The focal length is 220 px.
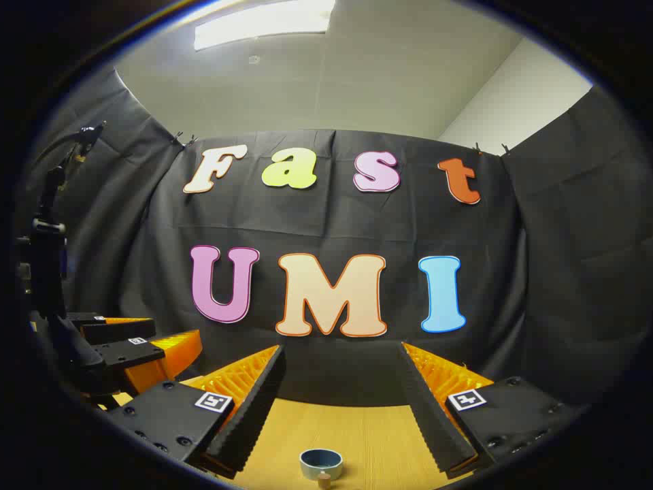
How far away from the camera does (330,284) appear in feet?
2.342

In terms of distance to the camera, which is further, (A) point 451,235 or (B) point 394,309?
(A) point 451,235

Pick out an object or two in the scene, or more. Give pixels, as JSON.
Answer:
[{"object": "cup", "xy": [321, 464]}, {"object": "dark stand", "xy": [45, 231]}]

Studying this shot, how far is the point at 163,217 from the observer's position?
2.430ft

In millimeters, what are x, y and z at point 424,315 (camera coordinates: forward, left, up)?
(650, -328, -271)

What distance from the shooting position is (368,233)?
31.61 inches

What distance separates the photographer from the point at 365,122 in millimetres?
2701

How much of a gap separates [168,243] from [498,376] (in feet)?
4.779

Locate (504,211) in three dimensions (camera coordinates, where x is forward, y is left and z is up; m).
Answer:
(0.873, -0.951, 0.213)

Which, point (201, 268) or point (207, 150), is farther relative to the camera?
point (207, 150)

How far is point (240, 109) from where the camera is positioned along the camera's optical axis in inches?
83.82

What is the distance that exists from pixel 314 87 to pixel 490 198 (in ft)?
7.724

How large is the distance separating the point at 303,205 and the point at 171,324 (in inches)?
29.30

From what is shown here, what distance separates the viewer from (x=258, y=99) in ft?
6.536

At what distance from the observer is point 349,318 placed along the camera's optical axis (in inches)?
26.31

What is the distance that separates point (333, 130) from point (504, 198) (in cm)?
108.6

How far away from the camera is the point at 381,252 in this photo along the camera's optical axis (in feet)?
2.508

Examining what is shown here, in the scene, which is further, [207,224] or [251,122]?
[251,122]
